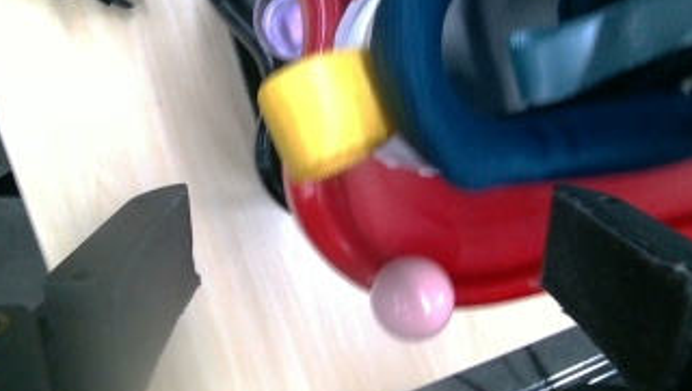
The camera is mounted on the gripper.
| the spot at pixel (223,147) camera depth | 48.1 centimetres |
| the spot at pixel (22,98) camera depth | 43.2 centimetres |
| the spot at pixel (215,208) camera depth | 48.7 centimetres |
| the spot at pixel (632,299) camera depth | 7.4 centimetres |
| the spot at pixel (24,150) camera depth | 43.8 centimetres |
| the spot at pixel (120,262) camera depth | 6.8 centimetres |
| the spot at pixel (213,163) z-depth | 48.1 centimetres |
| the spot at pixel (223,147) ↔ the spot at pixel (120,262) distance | 42.7 centimetres |
